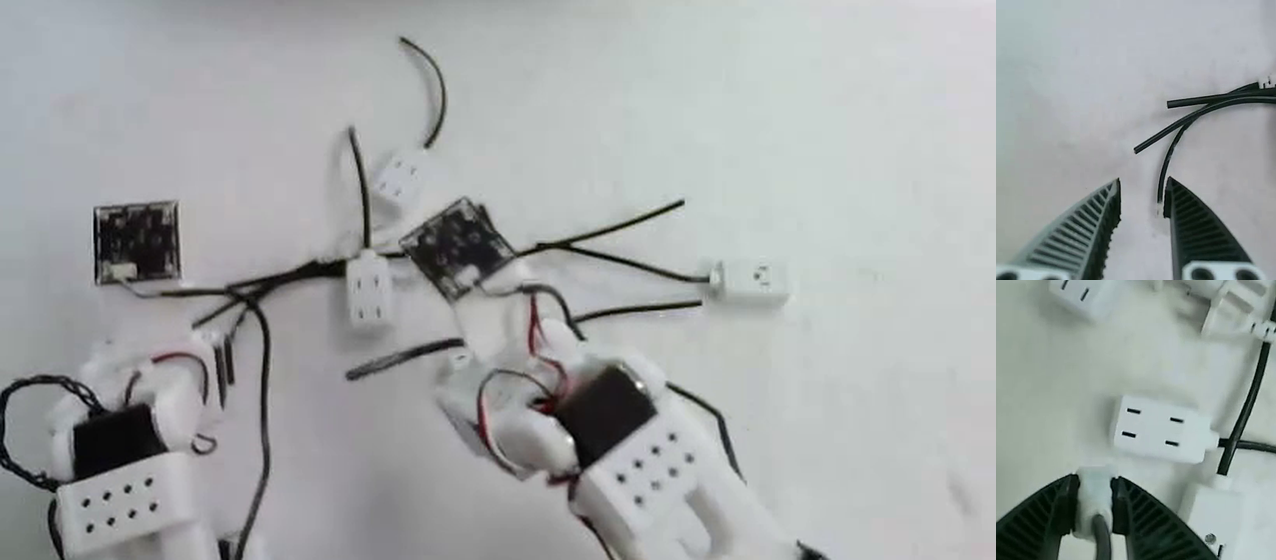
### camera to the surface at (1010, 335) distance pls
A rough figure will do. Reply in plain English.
As far as I can tell, the surface at (1010, 335) is 20 cm from the camera.

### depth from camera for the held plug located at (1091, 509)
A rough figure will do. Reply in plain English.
The distance from the camera to the held plug located at (1091, 509) is 12 cm.

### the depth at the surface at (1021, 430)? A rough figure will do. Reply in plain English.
The estimated depth of the surface at (1021, 430) from the camera is 20 cm.

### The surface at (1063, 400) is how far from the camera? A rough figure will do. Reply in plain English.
The range from the camera to the surface at (1063, 400) is 20 cm.

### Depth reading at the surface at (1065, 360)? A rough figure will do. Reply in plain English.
The picture puts the surface at (1065, 360) at a depth of 21 cm.

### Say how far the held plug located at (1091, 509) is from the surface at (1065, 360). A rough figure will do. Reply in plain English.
A string stretched from the held plug located at (1091, 509) to the surface at (1065, 360) would measure 11 cm.

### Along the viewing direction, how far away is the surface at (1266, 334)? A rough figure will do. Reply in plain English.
In this image, the depth of the surface at (1266, 334) is roughly 21 cm.

